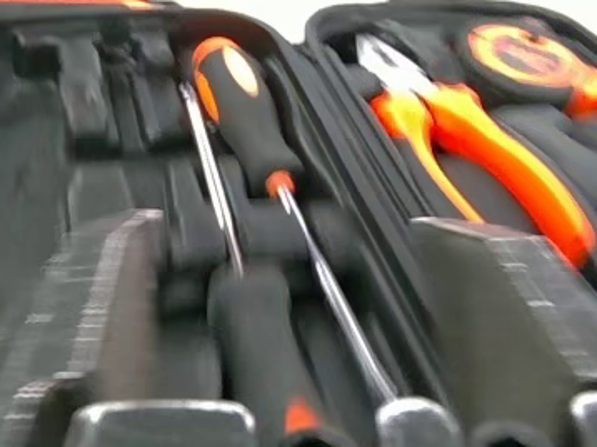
**Quick sanity check: the point at (85, 387) more than 12 centimeters out from the camera? Write 1 for yes and 0 for no.**
0

**How much is the distance from the point at (42, 352) to the point at (326, 251)? A rough figure will do.**
About 13 centimeters apart.

**What depth would a depth sensor at the camera report for the point at (404, 214)? A rough figure will do.**
Looks like 20 centimeters.

**What depth would a depth sensor at the camera report for the point at (332, 259)? A rough figure will do.**
Somewhere near 19 centimeters.

**Estimate depth: the point at (326, 251). A rough figure will do.**
19 centimeters, roughly.

**distance camera the point at (386, 296)
A rough figure will do.**
18 centimeters from the camera.

**Assess if the point at (509, 12) is at a larger distance from the camera than the point at (42, 352). Write 1 for yes and 0 for no.**
1

